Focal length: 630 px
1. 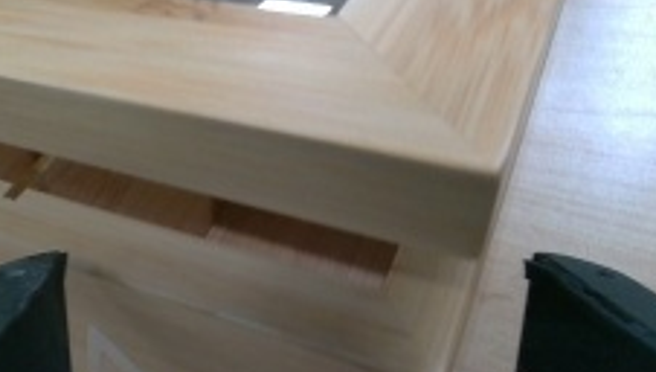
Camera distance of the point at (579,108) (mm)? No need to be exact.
228
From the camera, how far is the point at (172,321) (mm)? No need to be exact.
102
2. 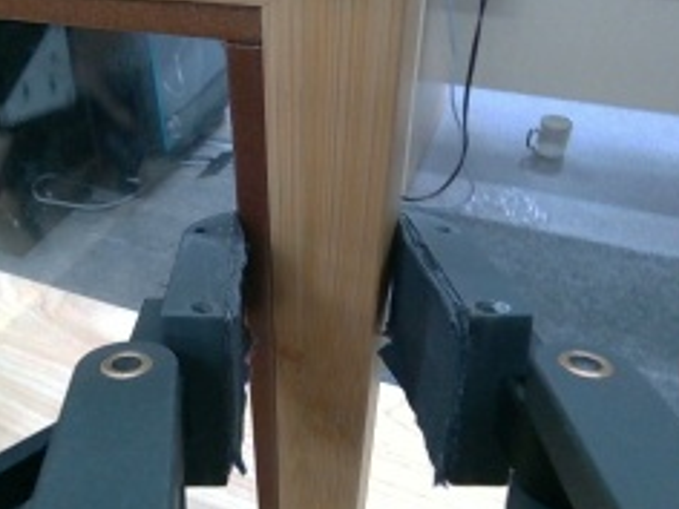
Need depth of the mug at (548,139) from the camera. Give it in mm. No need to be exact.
1859
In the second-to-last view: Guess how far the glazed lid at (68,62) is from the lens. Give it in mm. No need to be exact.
73
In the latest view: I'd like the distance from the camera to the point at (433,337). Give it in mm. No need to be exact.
86
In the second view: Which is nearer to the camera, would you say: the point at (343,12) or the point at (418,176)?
point at (343,12)
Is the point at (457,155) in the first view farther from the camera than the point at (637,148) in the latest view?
No.
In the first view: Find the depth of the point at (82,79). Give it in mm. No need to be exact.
70
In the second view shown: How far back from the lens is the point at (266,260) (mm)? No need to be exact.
96
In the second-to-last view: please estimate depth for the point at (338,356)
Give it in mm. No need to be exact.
90
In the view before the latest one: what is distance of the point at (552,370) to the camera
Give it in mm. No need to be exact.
89
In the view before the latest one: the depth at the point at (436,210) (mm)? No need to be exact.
62
